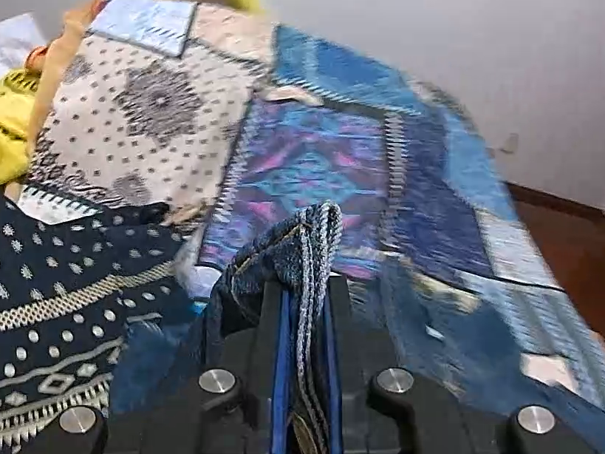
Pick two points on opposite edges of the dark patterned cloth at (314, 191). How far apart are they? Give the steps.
Actual span ≈ 18.5 cm
Edges: (225, 181), (384, 200)
Span in the image = √((384 − 225)² + (200 − 181)²) = 160 px
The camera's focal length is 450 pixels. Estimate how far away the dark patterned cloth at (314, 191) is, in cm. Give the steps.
Depth = focal length × actual span / span in the image = 450 × 18.5 / 160 = 52.0 cm
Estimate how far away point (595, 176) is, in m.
1.91
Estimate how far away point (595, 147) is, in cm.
178.9
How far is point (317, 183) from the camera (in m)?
0.52
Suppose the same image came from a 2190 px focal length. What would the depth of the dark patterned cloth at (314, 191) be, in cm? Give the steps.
Depth = focal length × actual span / span in the image = 2190 × 18.5 / 160 = 253.2 cm
